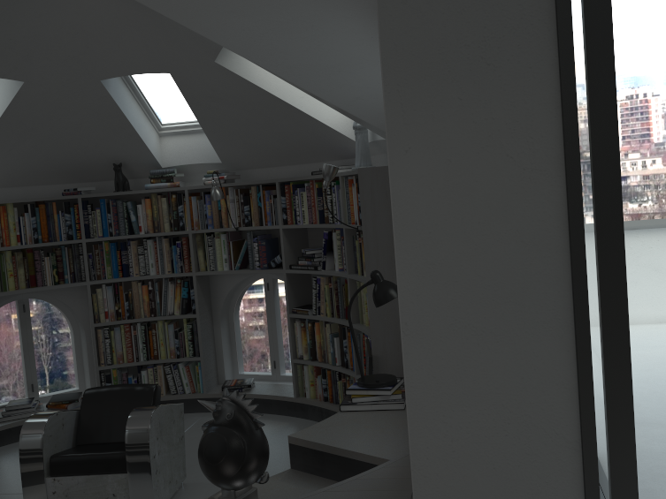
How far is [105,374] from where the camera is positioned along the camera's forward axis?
715cm

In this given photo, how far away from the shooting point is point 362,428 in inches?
160

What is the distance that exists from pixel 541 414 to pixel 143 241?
536cm

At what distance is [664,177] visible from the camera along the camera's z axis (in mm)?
17333

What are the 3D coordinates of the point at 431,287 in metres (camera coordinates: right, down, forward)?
(0.30, 0.12, 2.40)

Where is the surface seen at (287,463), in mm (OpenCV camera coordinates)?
(-322, 1535, 5653)

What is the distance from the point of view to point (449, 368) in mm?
2413

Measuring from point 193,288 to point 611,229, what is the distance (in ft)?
17.2

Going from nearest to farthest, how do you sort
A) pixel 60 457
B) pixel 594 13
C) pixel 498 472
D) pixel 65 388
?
pixel 594 13, pixel 498 472, pixel 60 457, pixel 65 388

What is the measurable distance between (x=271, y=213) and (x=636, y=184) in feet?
43.8

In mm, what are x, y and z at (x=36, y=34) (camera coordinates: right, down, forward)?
(-2092, -1525, 5576)

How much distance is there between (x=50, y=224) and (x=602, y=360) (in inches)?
221

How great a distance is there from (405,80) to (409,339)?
792mm

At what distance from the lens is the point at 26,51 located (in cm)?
568

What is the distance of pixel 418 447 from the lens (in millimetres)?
2452

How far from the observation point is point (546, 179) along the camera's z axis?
2306mm

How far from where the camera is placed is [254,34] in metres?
3.55

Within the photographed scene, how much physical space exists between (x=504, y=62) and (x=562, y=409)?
1057mm

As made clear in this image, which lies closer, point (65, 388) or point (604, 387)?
point (604, 387)

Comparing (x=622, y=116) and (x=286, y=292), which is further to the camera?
(x=622, y=116)

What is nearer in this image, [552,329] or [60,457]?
[552,329]

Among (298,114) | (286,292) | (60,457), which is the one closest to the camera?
(60,457)

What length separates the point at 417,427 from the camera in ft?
8.03
